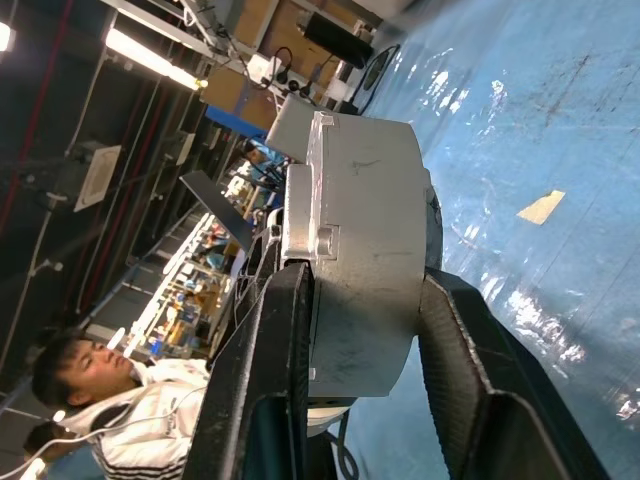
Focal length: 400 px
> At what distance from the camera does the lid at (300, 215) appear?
10.2 centimetres
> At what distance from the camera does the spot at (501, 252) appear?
24.3 centimetres
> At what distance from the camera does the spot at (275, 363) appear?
6.4 centimetres
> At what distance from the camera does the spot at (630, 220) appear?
17.4 centimetres
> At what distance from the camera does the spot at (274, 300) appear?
7.5 centimetres
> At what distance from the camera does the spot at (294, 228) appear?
10.1 centimetres
